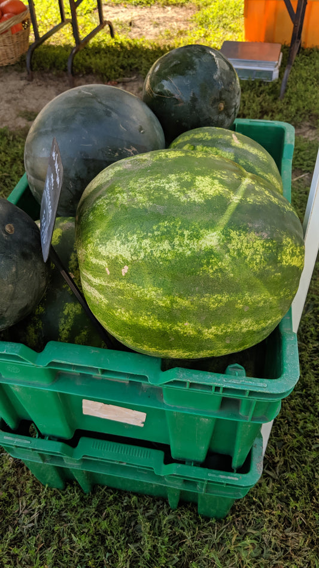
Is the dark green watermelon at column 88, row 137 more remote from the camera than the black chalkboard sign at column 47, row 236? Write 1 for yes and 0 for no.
1

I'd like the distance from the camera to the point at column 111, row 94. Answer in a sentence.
The camera sees the point at column 111, row 94 at a depth of 114.0 cm.

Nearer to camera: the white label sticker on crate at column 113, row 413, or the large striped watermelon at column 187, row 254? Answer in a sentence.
Between the white label sticker on crate at column 113, row 413 and the large striped watermelon at column 187, row 254, the one more in the foreground is the large striped watermelon.

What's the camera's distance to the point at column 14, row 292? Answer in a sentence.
From the lens, the point at column 14, row 292 is about 97.9 cm away.

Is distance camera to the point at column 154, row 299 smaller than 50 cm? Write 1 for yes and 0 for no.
0

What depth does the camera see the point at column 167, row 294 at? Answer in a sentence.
The z-distance from the camera to the point at column 167, row 294 is 89.7 cm.

